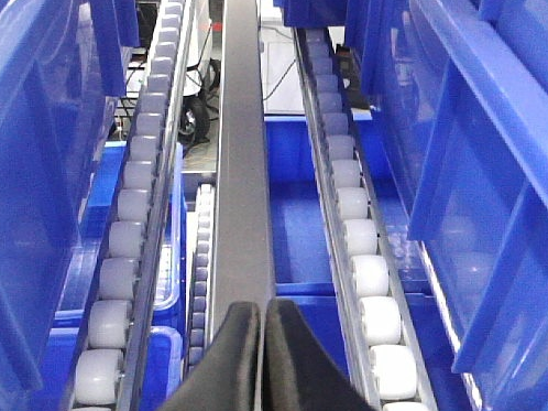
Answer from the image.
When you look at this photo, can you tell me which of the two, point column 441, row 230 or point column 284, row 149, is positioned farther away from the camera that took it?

Point column 284, row 149, it's more distant.

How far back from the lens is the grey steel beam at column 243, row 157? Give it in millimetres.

424 millimeters, roughly.

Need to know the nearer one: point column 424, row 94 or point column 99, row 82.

Point column 424, row 94 is nearer the lens.

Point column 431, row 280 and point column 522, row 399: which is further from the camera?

Point column 431, row 280, I'd say.

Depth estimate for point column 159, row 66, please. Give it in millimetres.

About 589 millimeters.

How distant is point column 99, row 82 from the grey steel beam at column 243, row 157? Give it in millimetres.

About 137 millimeters.

